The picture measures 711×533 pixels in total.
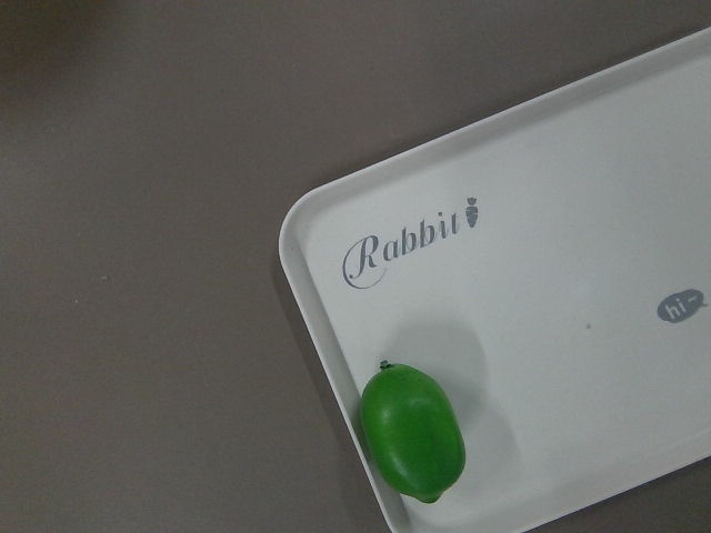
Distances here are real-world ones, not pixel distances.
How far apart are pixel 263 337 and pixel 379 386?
0.078 m

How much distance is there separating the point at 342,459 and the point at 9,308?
0.708 ft

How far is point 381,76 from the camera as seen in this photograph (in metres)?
0.302

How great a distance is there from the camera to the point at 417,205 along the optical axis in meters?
0.300

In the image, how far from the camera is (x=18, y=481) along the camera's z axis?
0.997 ft

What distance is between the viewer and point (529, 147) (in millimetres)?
300

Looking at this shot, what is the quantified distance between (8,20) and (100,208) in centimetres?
12.6

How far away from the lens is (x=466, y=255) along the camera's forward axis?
11.80 inches

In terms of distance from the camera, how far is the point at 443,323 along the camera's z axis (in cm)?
30.0

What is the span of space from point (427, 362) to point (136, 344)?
17.1 cm

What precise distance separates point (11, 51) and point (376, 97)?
0.219 metres

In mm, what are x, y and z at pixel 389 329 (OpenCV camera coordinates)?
(19, 35, 300)

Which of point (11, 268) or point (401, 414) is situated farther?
point (11, 268)

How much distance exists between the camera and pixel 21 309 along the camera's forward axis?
304 mm

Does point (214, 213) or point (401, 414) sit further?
point (214, 213)

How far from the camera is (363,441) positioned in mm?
291

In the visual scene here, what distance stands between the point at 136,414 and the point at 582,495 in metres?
0.262

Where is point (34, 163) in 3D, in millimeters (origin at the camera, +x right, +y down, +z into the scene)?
(-190, -63, 305)

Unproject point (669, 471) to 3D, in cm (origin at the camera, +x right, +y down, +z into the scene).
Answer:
(17.8, 11.5, 29.2)

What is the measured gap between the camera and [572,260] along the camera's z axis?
0.299 m
